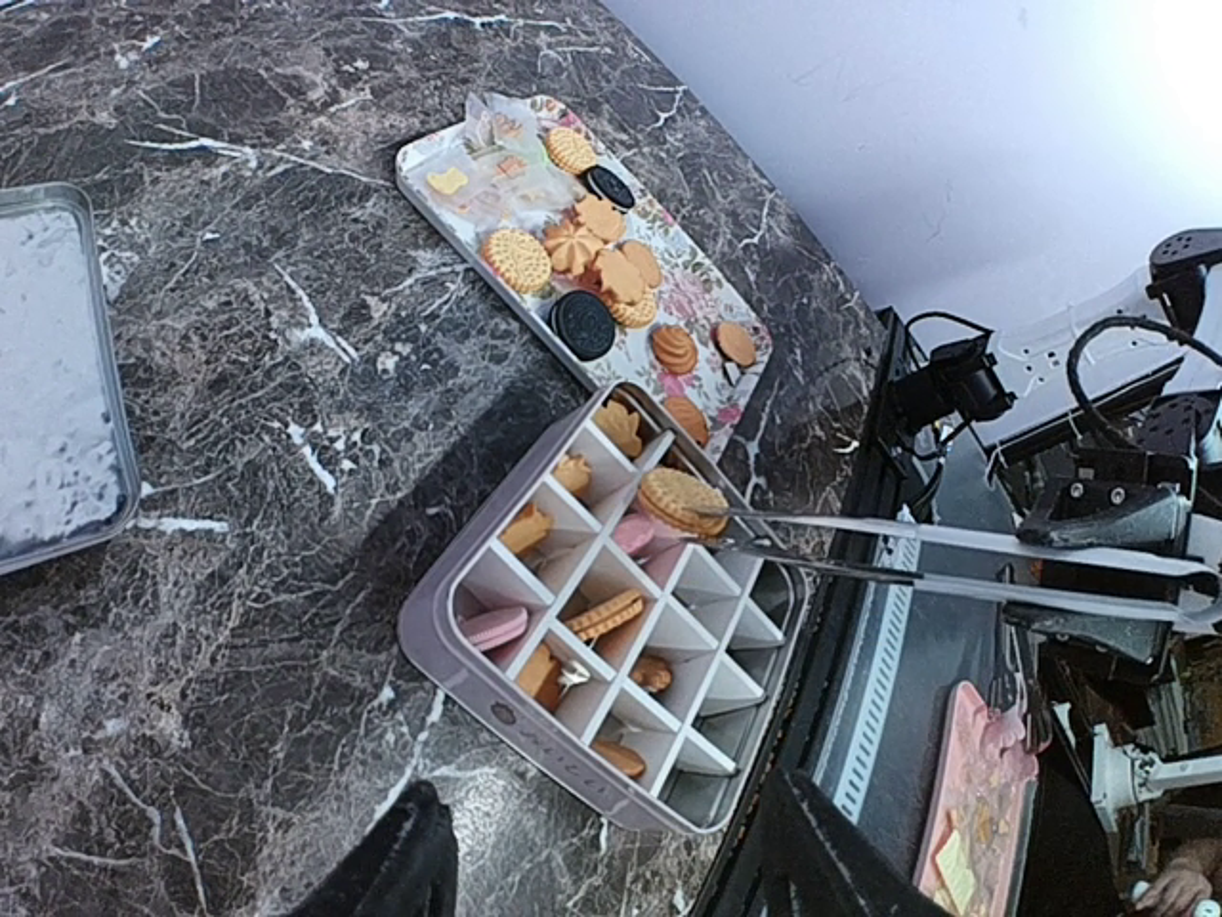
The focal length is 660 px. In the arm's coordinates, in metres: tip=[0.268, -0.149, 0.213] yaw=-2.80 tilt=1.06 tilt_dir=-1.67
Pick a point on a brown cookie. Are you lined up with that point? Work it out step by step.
Brown cookie: at (676, 352)
Where the gripper would land if lowered vertically: (314, 777)
Error right in the picture ~ 0.210 m
Error up in the picture ~ 0.298 m
Picture right, in the arm's axes = (cos(yaw), sin(yaw)) = (cos(-2.80), sin(-2.80)) = (-0.942, -0.335)
Picture up, in the arm's axes = (-sin(yaw), cos(yaw)) = (0.335, -0.942)
Move = error right * picture right + error up * picture up = 0.210 * (-0.942, -0.335) + 0.298 * (0.335, -0.942) = (-0.098, -0.351) m
New position = tip + move = (0.268, -0.149) + (-0.098, -0.351) = (0.170, -0.500) m
Distance to move = sqrt((-0.098)**2 + (-0.351)**2) = 0.364 m
Lined up (within 0.02 m)? 0.364 >= 0.02, so no
